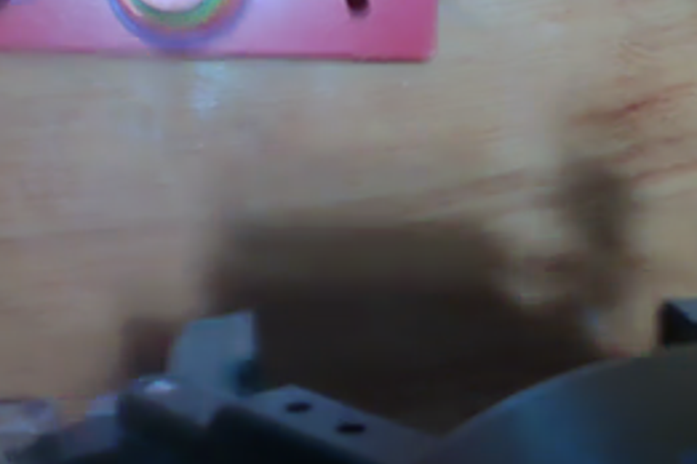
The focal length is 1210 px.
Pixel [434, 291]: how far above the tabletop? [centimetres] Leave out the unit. 0.0
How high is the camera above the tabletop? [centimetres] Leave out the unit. 42.4
